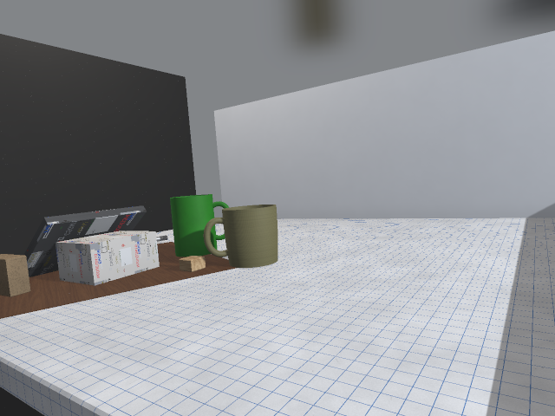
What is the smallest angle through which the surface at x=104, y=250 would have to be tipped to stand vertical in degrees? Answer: 0 deg
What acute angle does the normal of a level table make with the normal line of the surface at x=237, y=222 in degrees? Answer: 89 deg
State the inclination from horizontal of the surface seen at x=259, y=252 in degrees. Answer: 85 deg
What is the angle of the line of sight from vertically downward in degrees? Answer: 86 deg
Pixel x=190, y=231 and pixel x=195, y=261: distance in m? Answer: 0.128 m
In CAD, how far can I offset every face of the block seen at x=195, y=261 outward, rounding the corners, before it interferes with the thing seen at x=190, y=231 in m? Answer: 0.089 m
